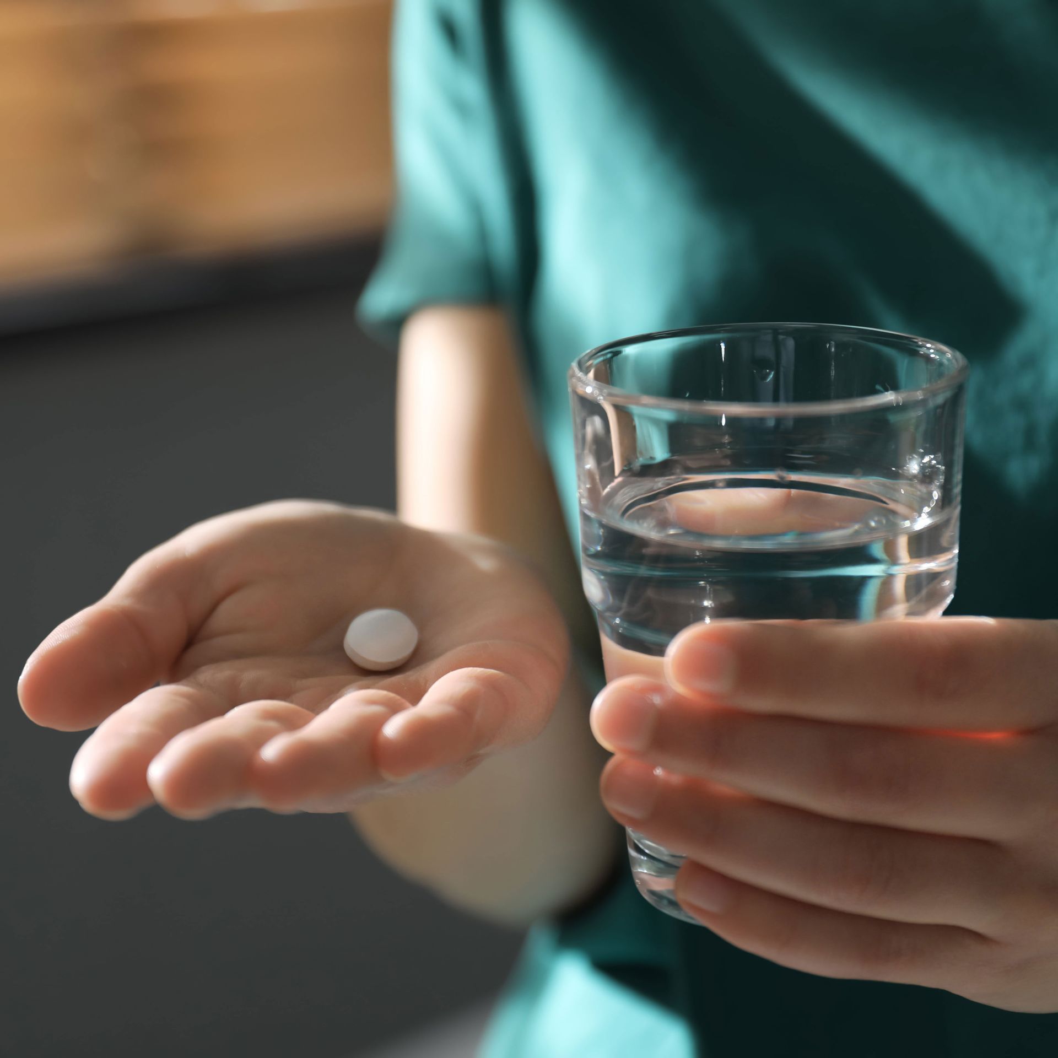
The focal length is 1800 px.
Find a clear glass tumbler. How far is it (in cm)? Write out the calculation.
Pixel: (760, 489)
Edges: (599, 616), (950, 349)
Size in the image = sqrt((950 - 599)^2 + (616 - 349)^2) = 441 px
Real size: about 8.1 cm
Depth = focal length * real size / size in the image = 1800 * 8.1 / 441 = 33.1 cm
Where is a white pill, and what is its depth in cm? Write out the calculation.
Pixel: (381, 639)
Edges: (345, 648), (418, 632)
Size in the image = sqrt((418 - 345)^2 + (648 - 632)^2) = 75 px
Real size: about 1.6 cm
Depth = focal length * real size / size in the image = 1800 * 1.6 / 75 = 38.4 cm
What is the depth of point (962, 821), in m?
0.325
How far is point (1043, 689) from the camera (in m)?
0.325
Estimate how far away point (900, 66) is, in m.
0.445
